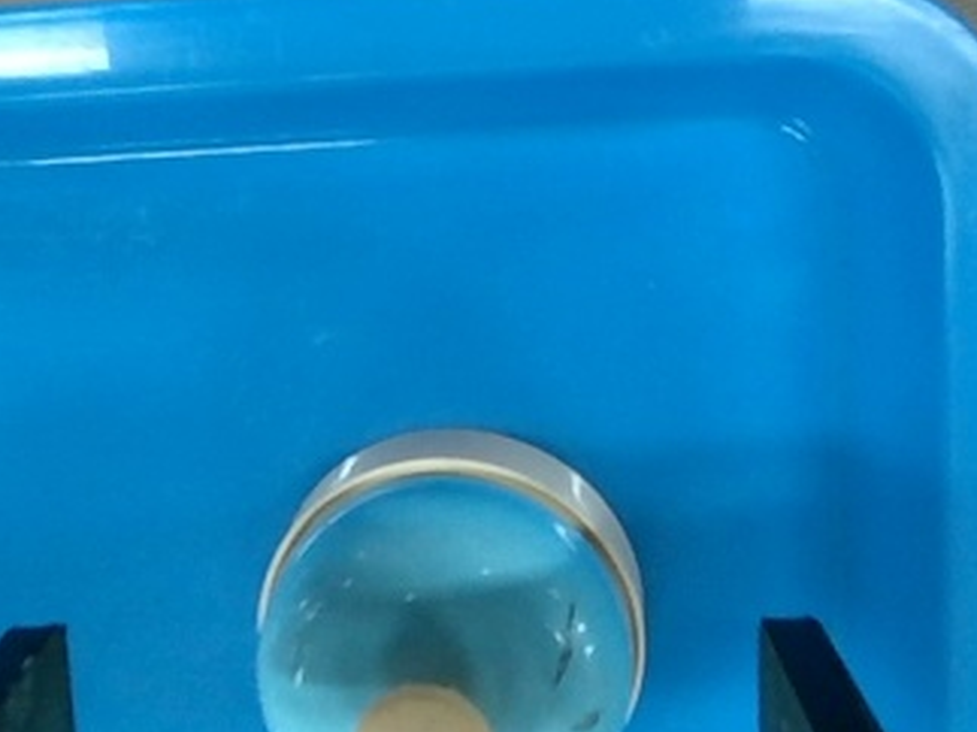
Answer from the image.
Are you pointing at the pale blue domed bell @ x=455, y=673 closely enough that the miss is under 1.8 centimeters? Write 1 for yes and 0 for no.

1

Check whether the blue tray @ x=122, y=364 sits less than 20 centimeters away from the jaw tips. Write 1 for yes and 0 for no.

1

Where along the depth axis is the pale blue domed bell @ x=455, y=673, counting from the camera (centimetres)?

About 16.6 centimeters

